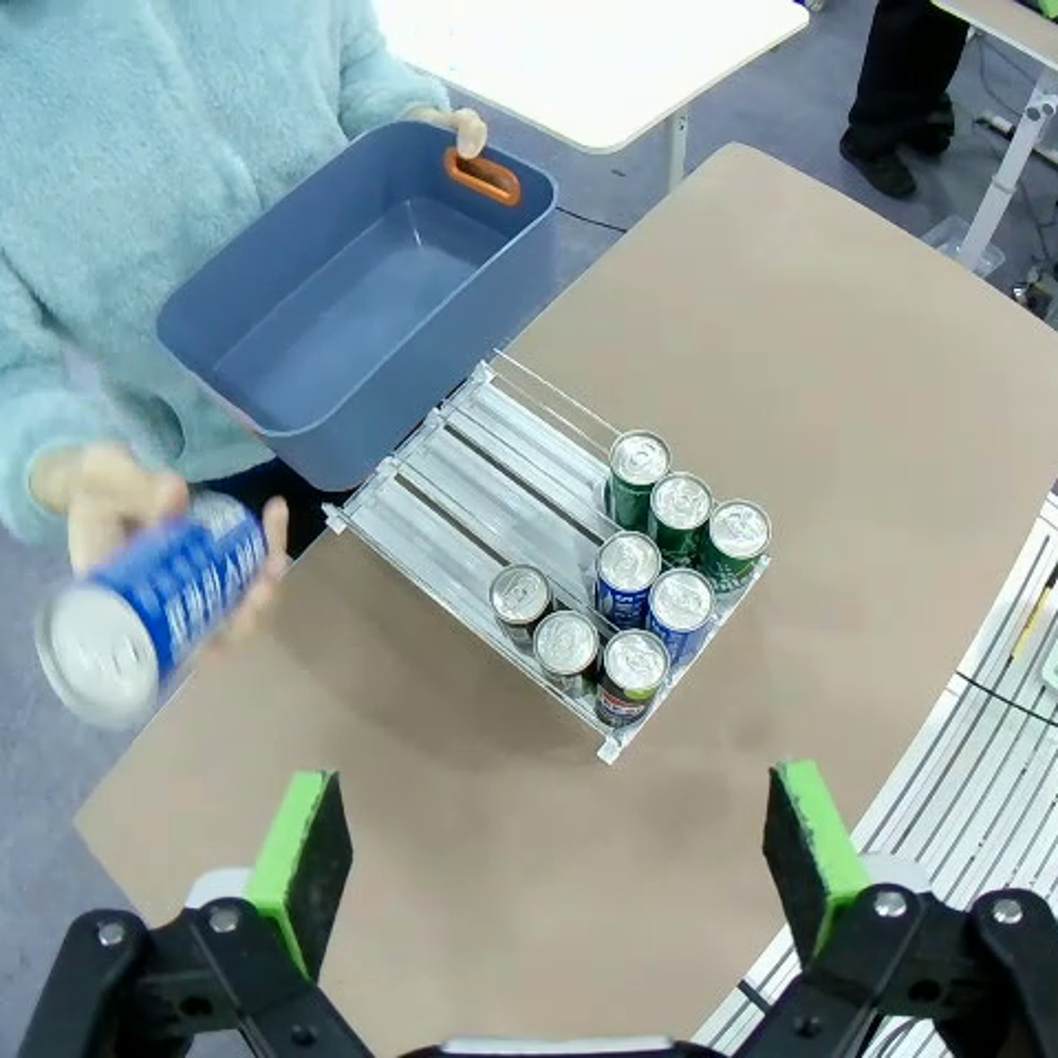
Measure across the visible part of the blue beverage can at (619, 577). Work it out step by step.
Real size: about 4.5 cm
Edges: (596, 571), (651, 586)
Size in pixels = sqrt((651 - 596)^2 + (586 - 571)^2) = 57 px
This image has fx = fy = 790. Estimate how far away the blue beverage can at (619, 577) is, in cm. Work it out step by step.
Distance from the camera = focal length * real size / size in pixels = 790 * 4.5 / 57 = 62.4 cm
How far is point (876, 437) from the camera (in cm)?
81.5
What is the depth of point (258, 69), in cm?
55.1
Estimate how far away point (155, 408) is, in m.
0.69
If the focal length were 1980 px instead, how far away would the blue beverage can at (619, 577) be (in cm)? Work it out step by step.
Distance from the camera = focal length * real size / size in pixels = 1980 * 4.5 / 57 = 156.3 cm
